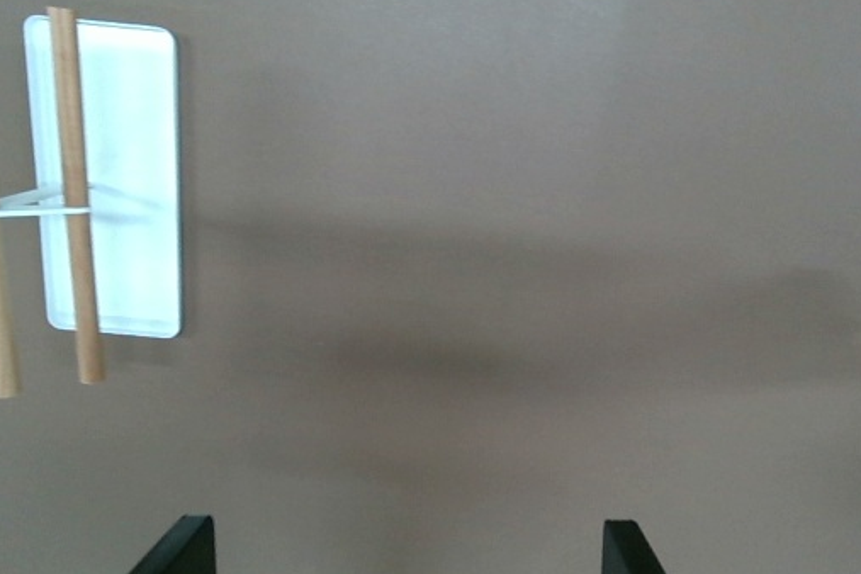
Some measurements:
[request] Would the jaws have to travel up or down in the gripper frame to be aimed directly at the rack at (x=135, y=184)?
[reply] up
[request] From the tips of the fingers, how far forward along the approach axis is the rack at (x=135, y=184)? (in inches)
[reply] 14
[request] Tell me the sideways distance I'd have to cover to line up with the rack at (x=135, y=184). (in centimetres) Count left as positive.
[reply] 23
